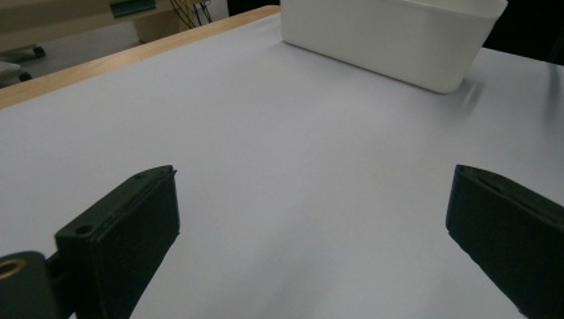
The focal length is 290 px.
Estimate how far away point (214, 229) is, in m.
0.206
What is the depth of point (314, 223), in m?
0.212
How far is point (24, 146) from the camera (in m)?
0.260
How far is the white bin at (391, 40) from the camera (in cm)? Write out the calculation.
Actual span ≈ 24.0 cm
Edges: (295, 46), (482, 46)
Span in the image = 482 - 295 = 187 px
Distance from the camera = focal length × actual span / span in the image = 290 × 24.0 / 187 = 37.2 cm
